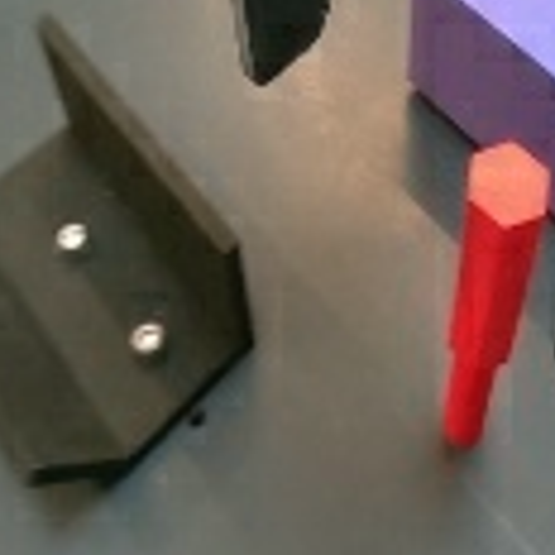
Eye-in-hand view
Operator: How far away does the spot at pixel (88,88) sit from the point where this was shot? (in m)
Robot: 0.292
Operator: Looking at this photo, would you say the spot at pixel (198,150) is nearer to the camera than the spot at pixel (294,394)?
Robot: No
Operator: Camera distance of the spot at pixel (270,528)? (in m)
Robot: 0.257
Operator: need distance the spot at pixel (198,150) to the spot at pixel (184,145)
(in m)
Robot: 0.007
Operator: How far would I have to move to get from the spot at pixel (294,394) to the spot at pixel (270,528) in a straight line? (in m)
Robot: 0.040
Operator: The spot at pixel (490,21) or the spot at pixel (184,145), farther from camera?
Robot: spot at pixel (184,145)
Operator: What is the depth value of the spot at pixel (351,40)? (in m)
Robot: 0.363
Operator: Estimate the distance that separates the spot at pixel (490,21) and the spot at pixel (88,88). (in m)
Robot: 0.153
